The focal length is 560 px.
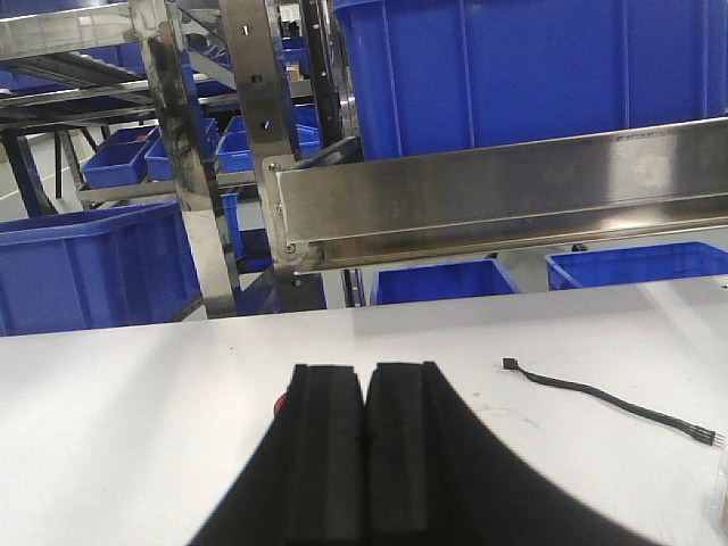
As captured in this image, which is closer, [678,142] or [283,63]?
[678,142]

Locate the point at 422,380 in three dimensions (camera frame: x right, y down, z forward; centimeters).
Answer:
(1.2, 2.3, 10.5)

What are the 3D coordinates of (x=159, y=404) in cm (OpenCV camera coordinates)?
(-17.6, 12.8, 49.9)

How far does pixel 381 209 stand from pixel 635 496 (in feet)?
0.98

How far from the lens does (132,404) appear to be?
505 millimetres

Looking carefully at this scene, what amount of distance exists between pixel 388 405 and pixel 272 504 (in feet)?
0.10

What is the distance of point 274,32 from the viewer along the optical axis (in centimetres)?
61.5

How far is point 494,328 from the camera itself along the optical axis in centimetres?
54.4

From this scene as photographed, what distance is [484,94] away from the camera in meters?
0.50

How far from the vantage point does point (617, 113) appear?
19.69 inches

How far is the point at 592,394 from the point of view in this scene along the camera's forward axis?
1.411ft

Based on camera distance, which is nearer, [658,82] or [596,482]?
[596,482]

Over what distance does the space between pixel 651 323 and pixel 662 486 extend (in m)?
0.21

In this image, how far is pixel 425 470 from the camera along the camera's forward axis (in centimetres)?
8.3

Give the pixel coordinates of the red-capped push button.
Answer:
(281, 400)

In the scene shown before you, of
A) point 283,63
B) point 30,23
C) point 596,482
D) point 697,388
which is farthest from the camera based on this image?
point 283,63

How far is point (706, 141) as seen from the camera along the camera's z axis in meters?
0.50

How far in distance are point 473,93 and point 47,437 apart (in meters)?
0.47
